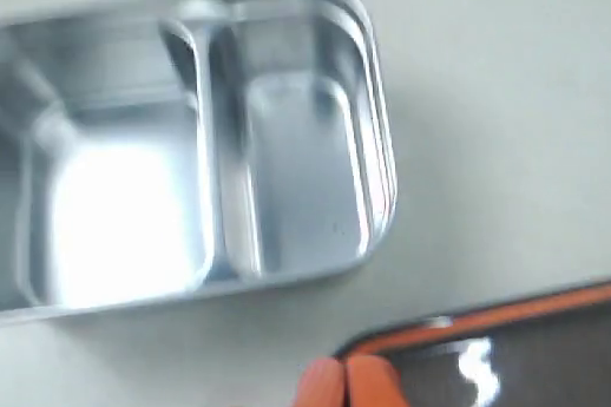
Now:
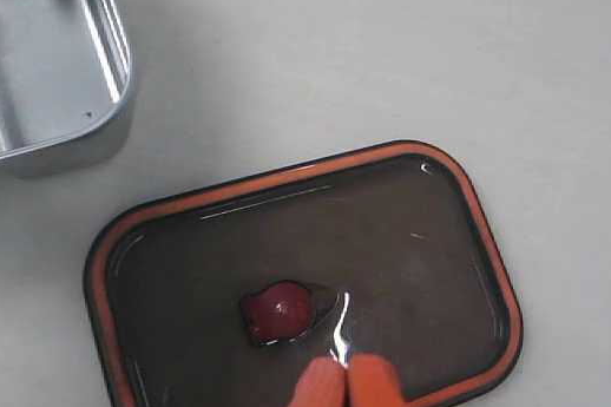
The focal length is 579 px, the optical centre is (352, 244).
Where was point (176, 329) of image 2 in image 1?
out of view
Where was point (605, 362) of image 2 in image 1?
out of view
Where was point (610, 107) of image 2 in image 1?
out of view
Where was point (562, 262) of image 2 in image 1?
out of view
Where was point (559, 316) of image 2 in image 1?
out of view
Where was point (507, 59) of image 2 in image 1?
out of view
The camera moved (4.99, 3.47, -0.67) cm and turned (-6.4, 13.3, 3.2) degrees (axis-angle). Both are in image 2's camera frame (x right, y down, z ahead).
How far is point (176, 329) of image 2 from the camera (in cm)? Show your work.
Same point in image 1: out of view, so can't triangulate
Depth by eye ≈ 30.5 cm
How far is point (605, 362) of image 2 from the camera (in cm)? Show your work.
Same point in image 1: out of view, so can't triangulate
Depth by eye ≈ 35.0 cm
